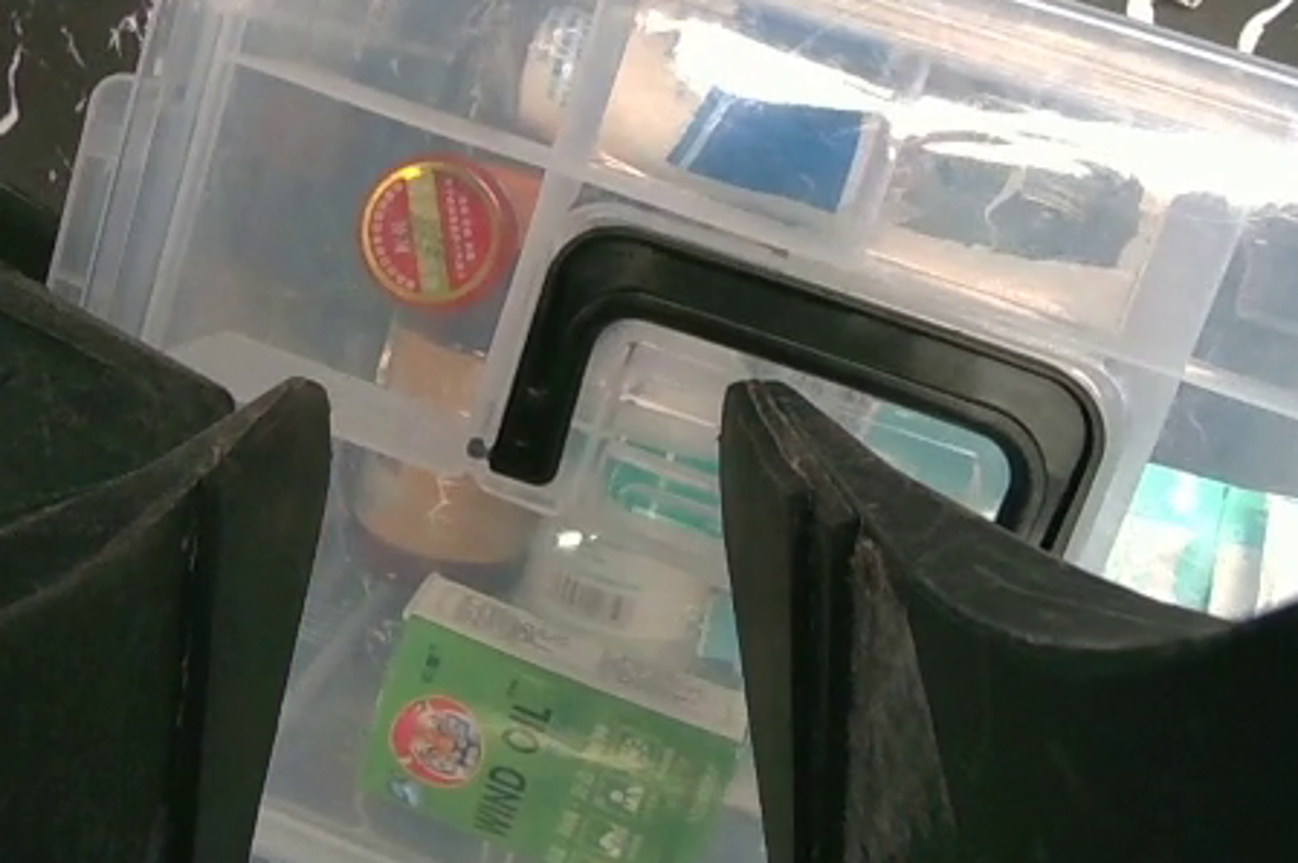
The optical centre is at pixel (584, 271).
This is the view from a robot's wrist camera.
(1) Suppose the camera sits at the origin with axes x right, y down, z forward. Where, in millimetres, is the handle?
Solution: (5, 0, 159)
